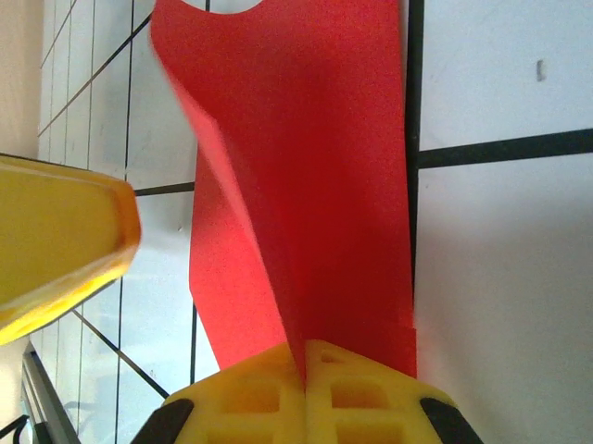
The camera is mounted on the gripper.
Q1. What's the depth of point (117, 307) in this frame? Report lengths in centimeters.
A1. About 23.6 cm.

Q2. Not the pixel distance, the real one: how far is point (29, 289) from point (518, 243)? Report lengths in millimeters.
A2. That's roughly 91 mm.

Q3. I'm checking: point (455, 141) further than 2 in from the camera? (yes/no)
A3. yes

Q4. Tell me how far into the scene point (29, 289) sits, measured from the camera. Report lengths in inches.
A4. Point (29, 289) sits about 2.7 in away.

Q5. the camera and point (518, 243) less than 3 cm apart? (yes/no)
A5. no

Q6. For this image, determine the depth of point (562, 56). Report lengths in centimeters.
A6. Around 6.1 cm.

